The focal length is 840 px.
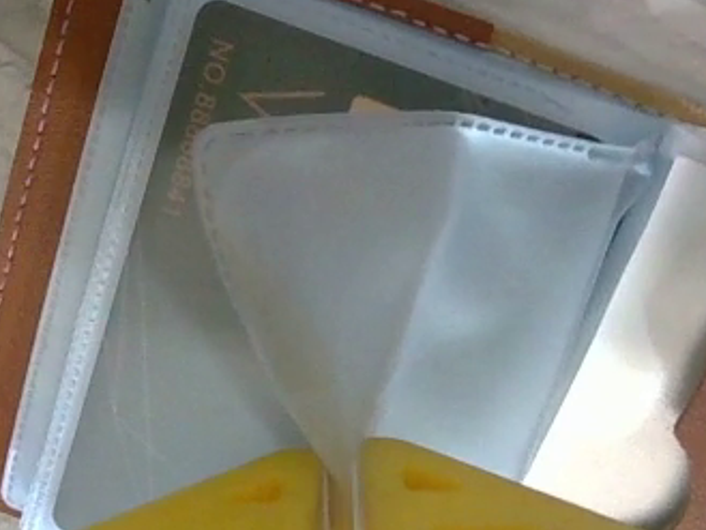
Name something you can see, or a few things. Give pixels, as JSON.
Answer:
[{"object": "clear sleeve", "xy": [438, 254]}]

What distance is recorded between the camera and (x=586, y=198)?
11.0cm

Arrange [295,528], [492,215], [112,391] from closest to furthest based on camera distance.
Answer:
[295,528] < [492,215] < [112,391]

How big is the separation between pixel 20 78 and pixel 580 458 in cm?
10.1

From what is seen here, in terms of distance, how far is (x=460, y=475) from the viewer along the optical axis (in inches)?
3.31

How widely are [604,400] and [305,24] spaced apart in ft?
0.22

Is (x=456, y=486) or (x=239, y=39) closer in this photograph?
(x=456, y=486)

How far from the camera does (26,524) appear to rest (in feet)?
0.49

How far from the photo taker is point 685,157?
4.43 inches

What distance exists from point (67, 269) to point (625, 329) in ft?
0.27

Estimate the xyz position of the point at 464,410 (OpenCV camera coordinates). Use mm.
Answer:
(15, 19, 115)

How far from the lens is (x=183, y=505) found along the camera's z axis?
3.11 inches

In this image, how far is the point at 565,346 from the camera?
4.57 inches

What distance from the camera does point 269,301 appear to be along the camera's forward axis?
111 millimetres

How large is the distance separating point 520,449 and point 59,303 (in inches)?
2.86

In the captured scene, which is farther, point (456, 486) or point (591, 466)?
point (591, 466)

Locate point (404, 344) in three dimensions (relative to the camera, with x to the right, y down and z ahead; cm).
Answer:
(0.7, 1.0, 11.2)

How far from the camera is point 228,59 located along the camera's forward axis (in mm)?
115
